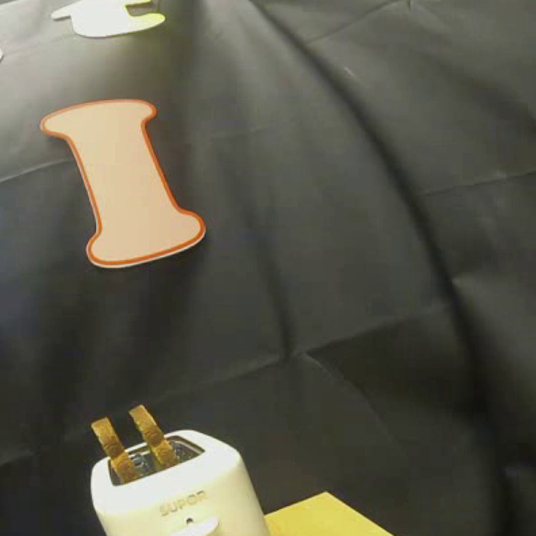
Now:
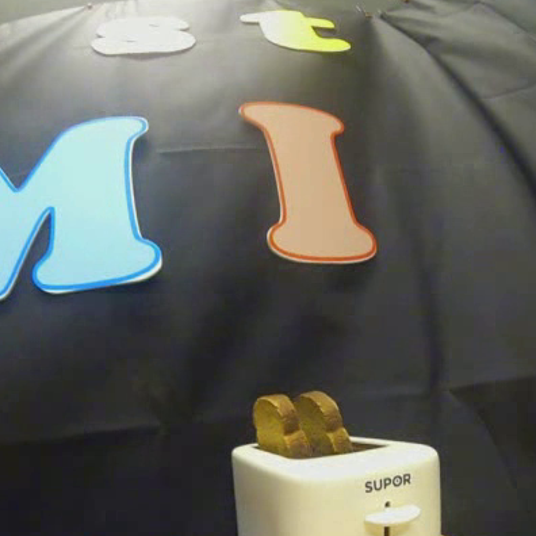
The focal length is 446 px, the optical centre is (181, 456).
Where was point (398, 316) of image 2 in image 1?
[236, 294]
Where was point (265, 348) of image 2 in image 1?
[110, 359]
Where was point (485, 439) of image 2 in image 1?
[353, 395]
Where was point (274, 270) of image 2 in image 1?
[101, 281]
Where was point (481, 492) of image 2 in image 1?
[362, 447]
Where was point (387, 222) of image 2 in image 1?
[215, 196]
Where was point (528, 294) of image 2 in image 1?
[372, 242]
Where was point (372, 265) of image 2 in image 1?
[203, 248]
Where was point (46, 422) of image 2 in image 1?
out of view
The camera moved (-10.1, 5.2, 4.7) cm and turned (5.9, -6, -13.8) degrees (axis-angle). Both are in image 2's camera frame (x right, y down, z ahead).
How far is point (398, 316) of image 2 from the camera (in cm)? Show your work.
In image 1: (236, 294)
Lens distortion: too large to triangulate
Depth by eye ≈ 49.0 cm
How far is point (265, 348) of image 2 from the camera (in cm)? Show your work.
In image 1: (110, 359)
Lens distortion: too large to triangulate
Depth by eye ≈ 48.2 cm
